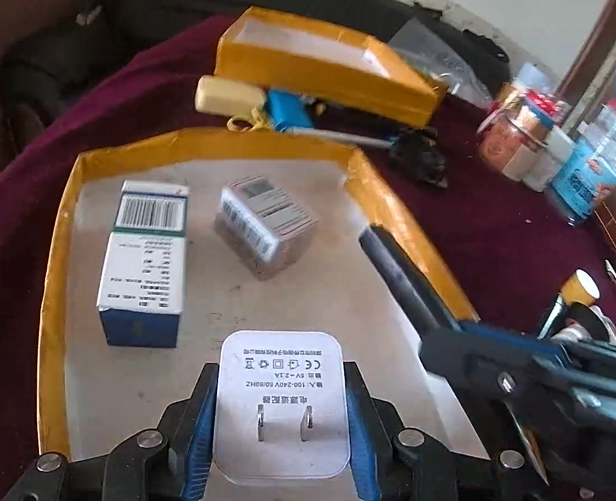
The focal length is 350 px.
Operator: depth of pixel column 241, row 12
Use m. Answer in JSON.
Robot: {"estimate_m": 1.144}
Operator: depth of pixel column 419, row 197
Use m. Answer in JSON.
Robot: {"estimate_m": 0.313}
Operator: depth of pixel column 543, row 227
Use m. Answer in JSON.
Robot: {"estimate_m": 0.408}
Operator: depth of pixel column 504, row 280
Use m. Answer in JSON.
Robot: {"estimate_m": 0.284}
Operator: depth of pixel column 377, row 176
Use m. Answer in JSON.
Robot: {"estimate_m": 0.224}
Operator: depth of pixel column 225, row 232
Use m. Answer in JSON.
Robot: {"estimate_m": 0.193}
